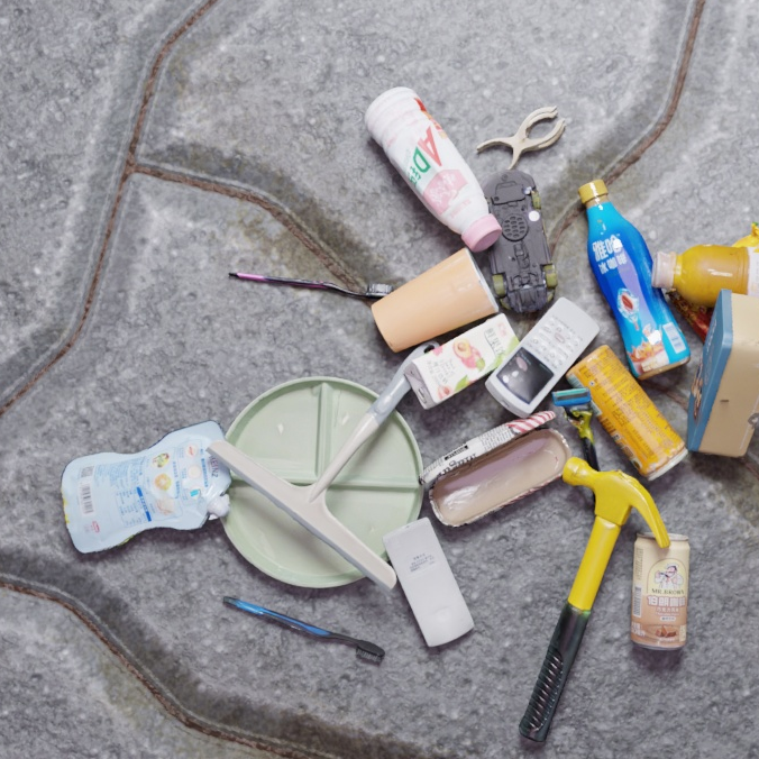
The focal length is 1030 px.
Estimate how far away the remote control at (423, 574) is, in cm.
110.6
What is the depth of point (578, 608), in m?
1.066
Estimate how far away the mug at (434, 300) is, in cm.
111.5
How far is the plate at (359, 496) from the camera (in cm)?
112.9
